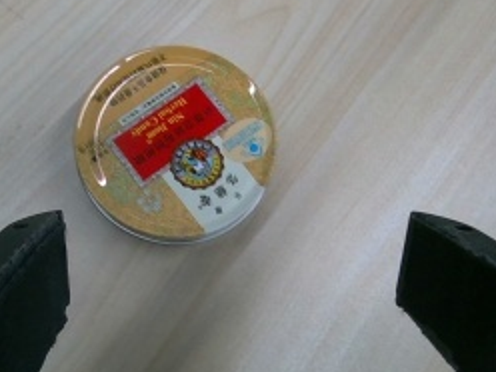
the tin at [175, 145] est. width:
6.8 cm.
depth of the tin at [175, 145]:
14.8 cm.
